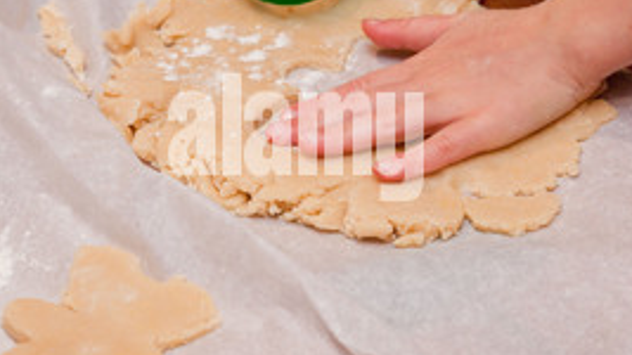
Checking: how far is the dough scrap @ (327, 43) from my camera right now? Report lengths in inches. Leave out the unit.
32.1
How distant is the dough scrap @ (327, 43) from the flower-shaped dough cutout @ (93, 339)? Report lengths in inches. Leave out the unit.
7.5
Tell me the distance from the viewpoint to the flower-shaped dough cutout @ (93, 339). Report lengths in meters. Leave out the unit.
0.695
